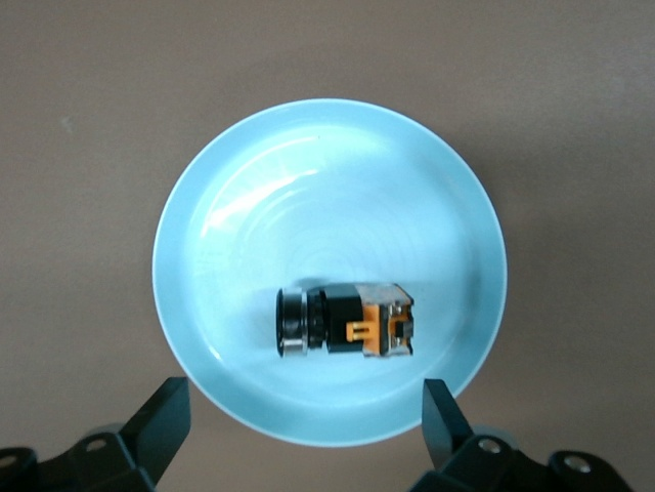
Query: How would you describe where the switch is, relative to the fingers, on all three gripper axes, in centimeters? Answer in a sentence.
Result: The hand-frame displacement from the fingertips to the switch is 2 centimetres right, 3 centimetres up and 3 centimetres forward.
Query: Looking at this wrist-camera photo, should the end effector go up or down to be pointed right at the plate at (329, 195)? Answer in a sentence.
Result: In my own camera frame, to point at the plate I have to go up.
Query: How much approach distance remains between the fingertips and the plate, in centimeters? Answer in a sentence.
Result: Along the tool axis, the plate sits beyond the tool tip by 6 centimetres.
